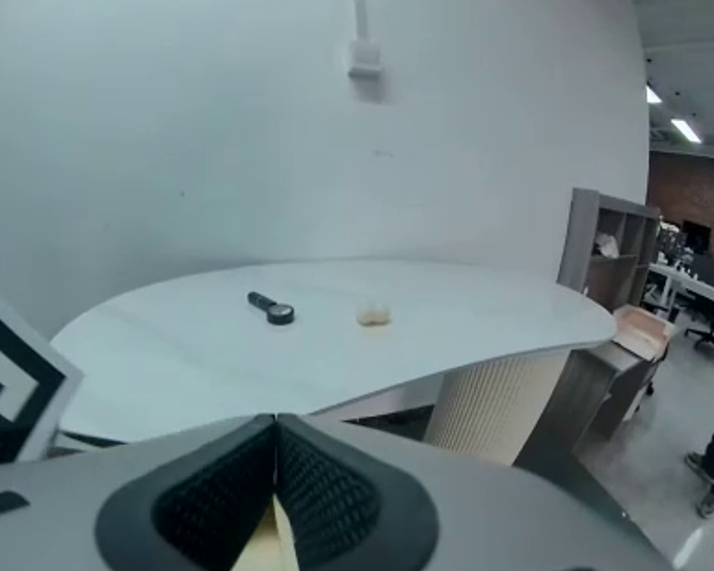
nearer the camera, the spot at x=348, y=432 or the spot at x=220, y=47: The spot at x=348, y=432.
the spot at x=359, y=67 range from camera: 0.674 meters.
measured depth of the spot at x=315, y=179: 0.765 meters.
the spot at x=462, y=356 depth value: 0.420 meters.
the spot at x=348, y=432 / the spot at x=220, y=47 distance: 0.904 meters.
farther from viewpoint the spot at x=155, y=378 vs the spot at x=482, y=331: The spot at x=482, y=331.
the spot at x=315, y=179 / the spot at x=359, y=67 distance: 0.343 meters.
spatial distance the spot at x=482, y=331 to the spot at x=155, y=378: 0.518 meters.
